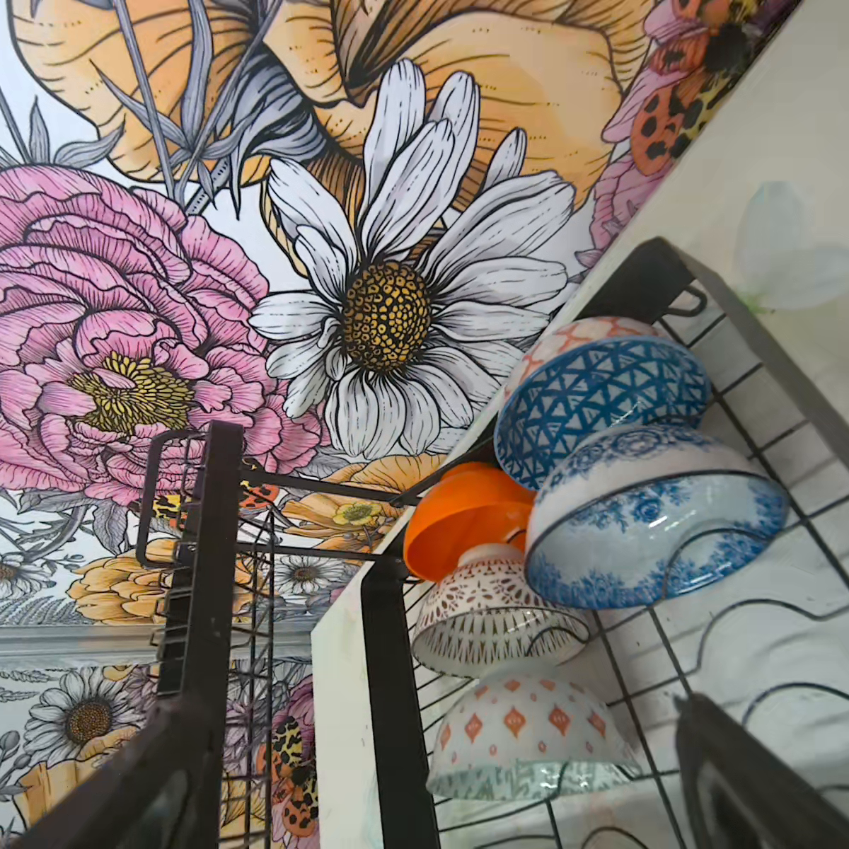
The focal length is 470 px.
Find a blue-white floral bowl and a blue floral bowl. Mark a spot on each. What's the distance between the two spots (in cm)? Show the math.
Blue-white floral bowl: pixel (658, 511), depth ≈ 26.9 cm
Blue floral bowl: pixel (634, 378), depth ≈ 22.6 cm
Difference in the image plane ≈ 7.1 cm
Depth difference = 26.9 - 22.6 = 4.3 cm
Total distance = √(difference in the image plane² + depth difference²) = √(7.1² + 4.3²) = 8.3 cm
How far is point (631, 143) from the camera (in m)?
0.332
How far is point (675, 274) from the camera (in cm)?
24.1
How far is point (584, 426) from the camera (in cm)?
23.6
